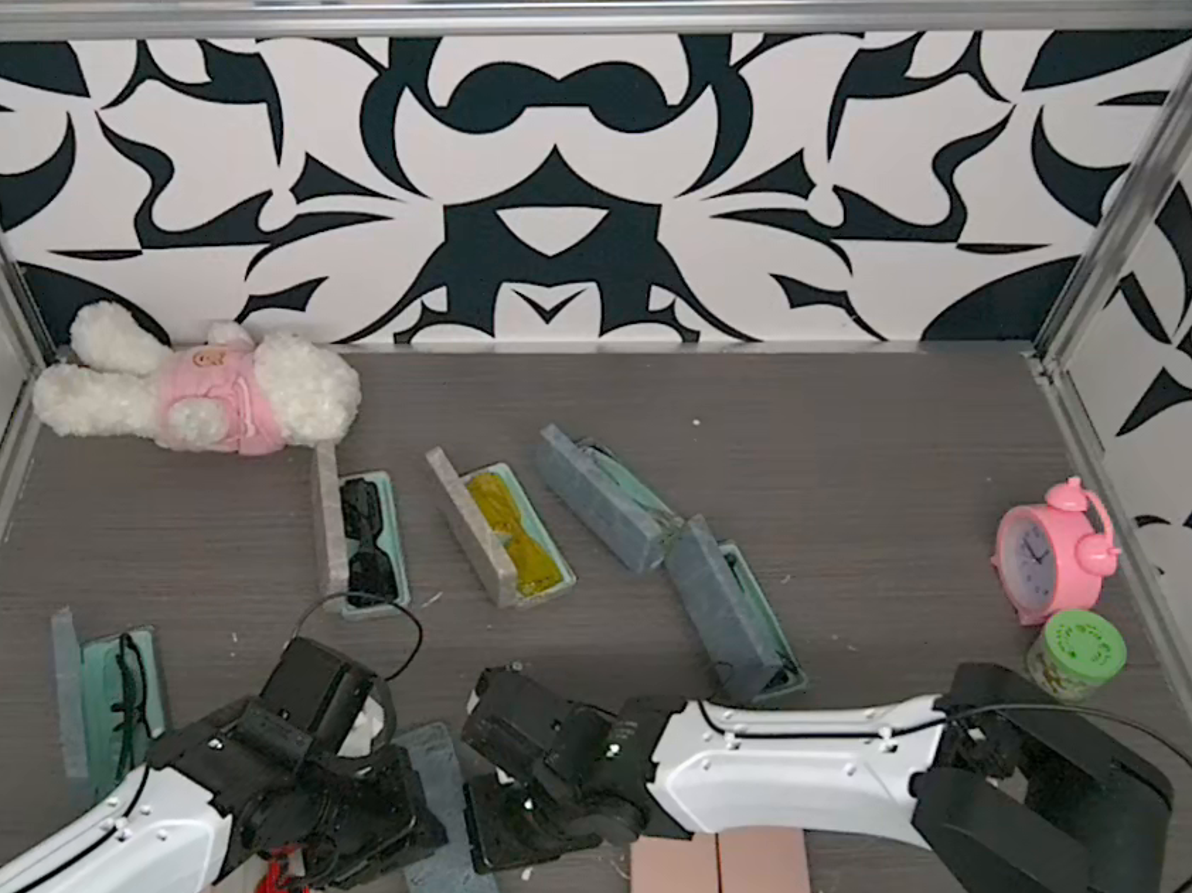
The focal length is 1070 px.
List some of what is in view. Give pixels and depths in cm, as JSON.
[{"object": "grey case with black sunglasses", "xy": [363, 561], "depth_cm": 103.0}, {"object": "grey case far open", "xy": [642, 528], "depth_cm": 98.1}, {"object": "white plush toy pink outfit", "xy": [254, 396], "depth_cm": 106.9}, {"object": "pink alarm clock", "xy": [1052, 556], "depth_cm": 94.4}, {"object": "beige case with yellow glasses", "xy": [506, 537], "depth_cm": 105.0}]
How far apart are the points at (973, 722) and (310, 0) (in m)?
0.801
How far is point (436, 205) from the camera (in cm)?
113.1
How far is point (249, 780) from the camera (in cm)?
61.2
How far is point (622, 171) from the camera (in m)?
1.093
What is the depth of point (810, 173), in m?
1.101
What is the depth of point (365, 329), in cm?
124.3
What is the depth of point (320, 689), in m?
0.675
